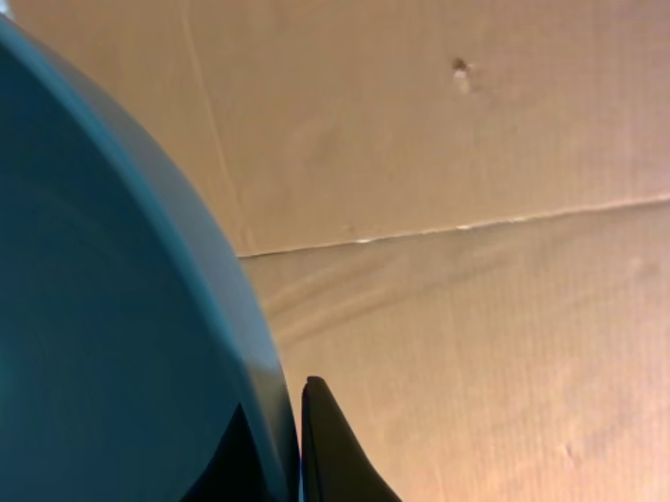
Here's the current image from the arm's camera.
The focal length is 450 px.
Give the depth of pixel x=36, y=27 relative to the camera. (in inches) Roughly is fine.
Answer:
Its depth is about 15 inches.
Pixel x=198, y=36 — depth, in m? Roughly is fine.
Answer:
It's about 0.35 meters away.
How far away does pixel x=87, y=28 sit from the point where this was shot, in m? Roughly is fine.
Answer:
Roughly 0.36 meters.
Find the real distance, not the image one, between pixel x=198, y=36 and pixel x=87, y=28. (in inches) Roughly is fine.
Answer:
Around 4 inches, point to point.
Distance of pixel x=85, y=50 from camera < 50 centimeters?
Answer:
Yes
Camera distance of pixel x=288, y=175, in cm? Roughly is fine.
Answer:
I'd estimate 37 centimeters.
